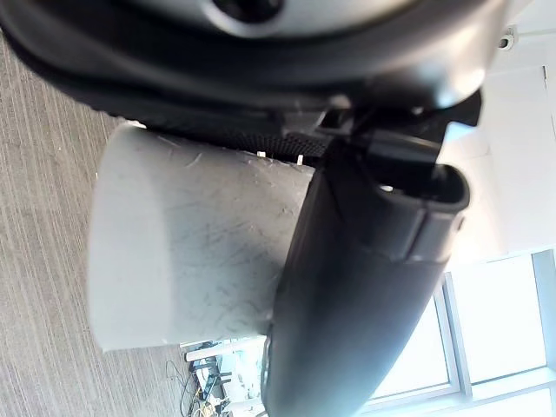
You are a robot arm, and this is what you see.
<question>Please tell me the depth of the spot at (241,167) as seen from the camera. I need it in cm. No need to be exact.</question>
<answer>Roughly 9 centimetres.</answer>
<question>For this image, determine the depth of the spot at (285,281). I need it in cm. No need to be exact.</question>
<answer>About 7 centimetres.</answer>
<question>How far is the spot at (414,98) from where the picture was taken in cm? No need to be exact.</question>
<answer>Roughly 5 centimetres from the viewpoint.</answer>
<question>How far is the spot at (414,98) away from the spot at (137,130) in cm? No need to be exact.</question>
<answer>That's roughly 8 centimetres.</answer>
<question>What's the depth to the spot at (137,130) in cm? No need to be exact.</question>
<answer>It's roughly 8 centimetres from the lens.</answer>
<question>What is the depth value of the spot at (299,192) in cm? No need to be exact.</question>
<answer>The spot at (299,192) sits about 9 centimetres away.</answer>
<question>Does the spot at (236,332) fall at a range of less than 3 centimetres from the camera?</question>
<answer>No.</answer>
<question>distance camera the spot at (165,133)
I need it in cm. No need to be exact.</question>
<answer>I'd estimate 8 centimetres.</answer>
